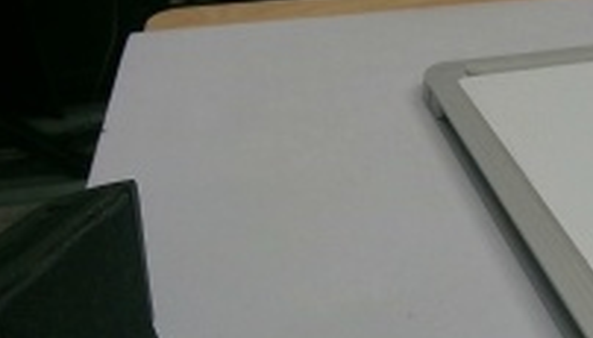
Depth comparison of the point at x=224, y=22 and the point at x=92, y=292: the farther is the point at x=224, y=22.
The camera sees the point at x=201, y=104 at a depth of 35.9 centimeters.
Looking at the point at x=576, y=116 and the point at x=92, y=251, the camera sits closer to the point at x=92, y=251.
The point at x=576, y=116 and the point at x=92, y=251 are 26.9 centimeters apart.
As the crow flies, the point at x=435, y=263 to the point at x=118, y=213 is 17.0 centimeters.
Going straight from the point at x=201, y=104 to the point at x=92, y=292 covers 28.6 centimeters.
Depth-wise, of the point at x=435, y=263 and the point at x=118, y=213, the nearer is the point at x=118, y=213.
